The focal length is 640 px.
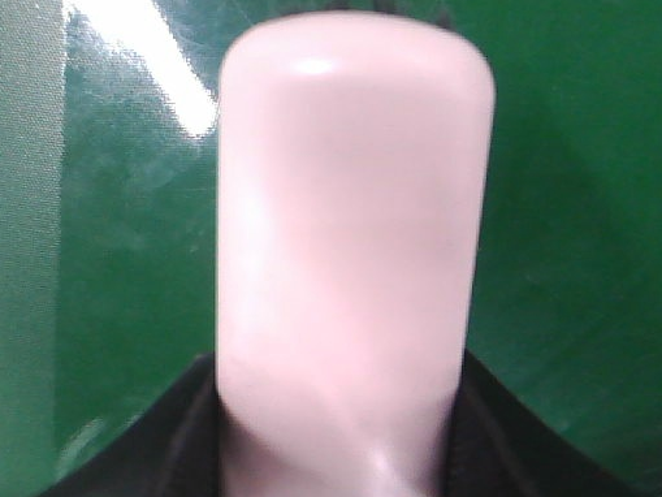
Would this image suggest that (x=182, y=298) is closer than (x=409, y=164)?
No

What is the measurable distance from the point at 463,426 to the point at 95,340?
196mm

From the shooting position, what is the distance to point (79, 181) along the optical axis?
24.8 cm

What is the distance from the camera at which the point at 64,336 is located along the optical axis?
0.262 metres

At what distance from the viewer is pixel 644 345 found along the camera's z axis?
0.256 meters

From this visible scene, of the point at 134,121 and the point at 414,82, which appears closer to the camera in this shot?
the point at 414,82

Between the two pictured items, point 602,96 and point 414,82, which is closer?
point 414,82

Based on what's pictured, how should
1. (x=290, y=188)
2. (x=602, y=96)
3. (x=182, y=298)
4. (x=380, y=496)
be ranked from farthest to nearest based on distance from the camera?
1. (x=182, y=298)
2. (x=602, y=96)
3. (x=290, y=188)
4. (x=380, y=496)

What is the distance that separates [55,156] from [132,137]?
3.1 centimetres

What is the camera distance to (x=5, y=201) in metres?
0.251

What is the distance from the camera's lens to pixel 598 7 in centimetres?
22.4

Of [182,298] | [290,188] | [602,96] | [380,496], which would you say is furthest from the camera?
[182,298]

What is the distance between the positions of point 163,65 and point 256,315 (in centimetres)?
16.4

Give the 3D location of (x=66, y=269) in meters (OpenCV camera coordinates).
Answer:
(-0.104, 0.008, 0.256)

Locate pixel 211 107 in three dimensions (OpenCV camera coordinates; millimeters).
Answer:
(-45, -53, 238)

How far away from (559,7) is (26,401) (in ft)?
0.843

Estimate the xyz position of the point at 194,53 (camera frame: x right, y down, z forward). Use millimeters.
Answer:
(-50, -71, 234)

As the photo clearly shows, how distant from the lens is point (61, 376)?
26.6cm

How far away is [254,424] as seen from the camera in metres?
0.102

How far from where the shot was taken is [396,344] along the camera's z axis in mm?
99

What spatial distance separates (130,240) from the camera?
25.2 centimetres

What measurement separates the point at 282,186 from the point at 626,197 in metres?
0.188

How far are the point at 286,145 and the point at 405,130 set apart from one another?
1.7 cm
